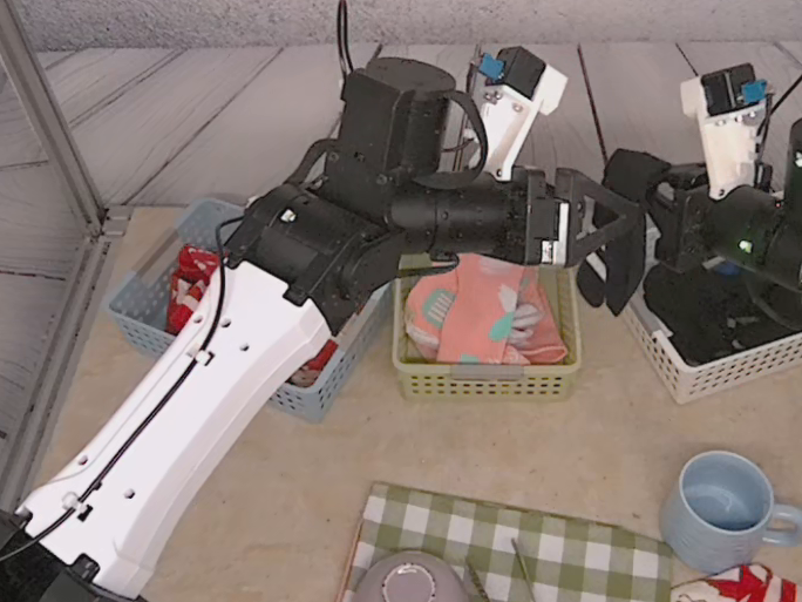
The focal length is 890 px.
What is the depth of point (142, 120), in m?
1.158
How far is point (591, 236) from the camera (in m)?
0.611
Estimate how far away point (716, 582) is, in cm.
87.2
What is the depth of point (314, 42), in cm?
108.6
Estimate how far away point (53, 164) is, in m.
1.176
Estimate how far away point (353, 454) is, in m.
0.999
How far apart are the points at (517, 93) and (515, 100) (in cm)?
0.7
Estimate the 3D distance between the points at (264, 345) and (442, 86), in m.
0.191
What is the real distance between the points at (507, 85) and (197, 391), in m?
0.287
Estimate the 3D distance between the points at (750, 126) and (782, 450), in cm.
49.5
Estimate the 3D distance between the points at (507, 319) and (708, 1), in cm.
44.2
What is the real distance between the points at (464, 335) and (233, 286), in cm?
55.2
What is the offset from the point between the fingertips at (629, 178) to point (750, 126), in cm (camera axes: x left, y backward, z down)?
-6.7, 11.1, -2.6
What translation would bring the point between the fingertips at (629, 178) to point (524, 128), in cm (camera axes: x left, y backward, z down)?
9.7, 13.7, -2.0
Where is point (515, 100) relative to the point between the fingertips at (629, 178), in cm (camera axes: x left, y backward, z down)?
10.4, 13.6, -4.0
